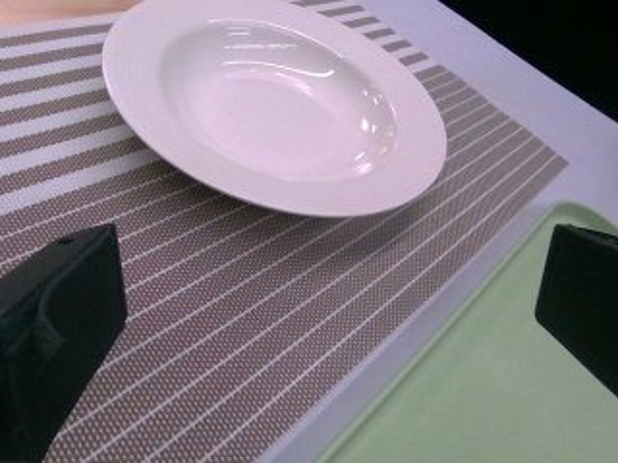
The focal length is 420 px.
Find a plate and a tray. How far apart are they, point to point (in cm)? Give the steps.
Plate: pixel (261, 95), depth ~ 29.1 cm
Tray: pixel (495, 400), depth ~ 20.1 cm
Difference across the image ~ 21.2 cm
Depth difference = 29.1 - 20.1 = 9.0 cm
Total distance = sqrt(difference across the image**2 + depth difference**2) = sqrt(21.2**2 + 9.0**2) = 23.0 cm
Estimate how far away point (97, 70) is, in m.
0.269
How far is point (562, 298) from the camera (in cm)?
8.7
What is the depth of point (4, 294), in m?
0.061
